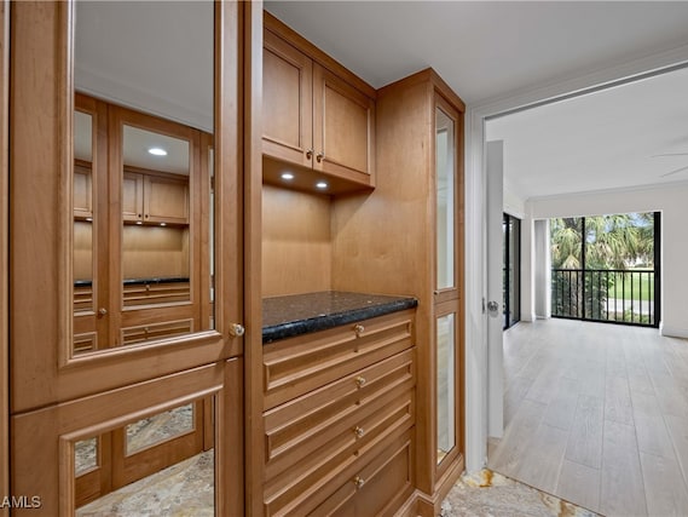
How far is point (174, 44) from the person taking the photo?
81 centimetres

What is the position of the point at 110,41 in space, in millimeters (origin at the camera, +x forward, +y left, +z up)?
(691, 505, 468)

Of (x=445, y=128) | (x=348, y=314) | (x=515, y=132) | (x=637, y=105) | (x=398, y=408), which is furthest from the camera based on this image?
(x=515, y=132)

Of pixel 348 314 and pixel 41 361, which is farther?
pixel 348 314

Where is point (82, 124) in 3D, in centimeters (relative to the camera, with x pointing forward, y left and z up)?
(65, 53, 27)

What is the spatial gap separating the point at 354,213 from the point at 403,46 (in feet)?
2.83

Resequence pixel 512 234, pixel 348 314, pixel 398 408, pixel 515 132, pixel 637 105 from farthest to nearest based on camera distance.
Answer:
1. pixel 512 234
2. pixel 515 132
3. pixel 637 105
4. pixel 398 408
5. pixel 348 314

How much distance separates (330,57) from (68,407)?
1.61 metres

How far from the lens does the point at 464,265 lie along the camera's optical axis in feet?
6.33

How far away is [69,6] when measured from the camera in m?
0.61

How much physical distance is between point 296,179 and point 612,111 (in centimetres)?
255

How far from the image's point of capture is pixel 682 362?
367cm

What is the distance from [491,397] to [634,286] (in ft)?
18.2

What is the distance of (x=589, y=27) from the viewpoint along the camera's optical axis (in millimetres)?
1318

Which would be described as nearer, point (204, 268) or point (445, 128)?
point (204, 268)

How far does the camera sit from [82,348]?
0.64 metres

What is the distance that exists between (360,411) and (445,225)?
1085 millimetres

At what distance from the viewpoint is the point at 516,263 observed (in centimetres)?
611

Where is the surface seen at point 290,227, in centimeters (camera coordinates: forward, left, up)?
(187, 31, 18)

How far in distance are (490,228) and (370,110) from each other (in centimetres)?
111

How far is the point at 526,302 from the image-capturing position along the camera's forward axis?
606cm

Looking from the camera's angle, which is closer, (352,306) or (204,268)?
(204,268)

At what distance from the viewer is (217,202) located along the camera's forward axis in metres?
0.85
